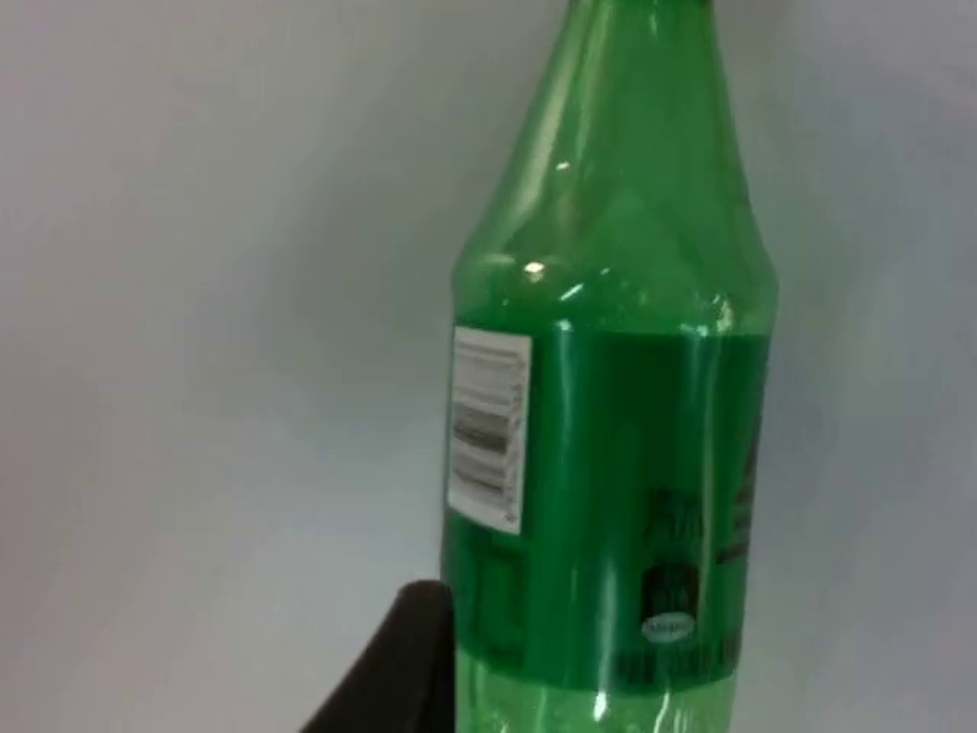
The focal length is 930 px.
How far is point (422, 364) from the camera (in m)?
0.217
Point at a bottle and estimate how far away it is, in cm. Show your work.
Location: (611, 458)
Edge pixels: (452, 360), (766, 374)
Apparent span = √((766 - 452)² + (374 - 360)²) = 314 px
Actual span ≈ 5.8 cm
Distance from the camera = focal length × actual span / apparent span = 930 × 5.8 / 314 = 17.2 cm
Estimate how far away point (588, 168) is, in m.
0.170
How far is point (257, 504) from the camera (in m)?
0.221
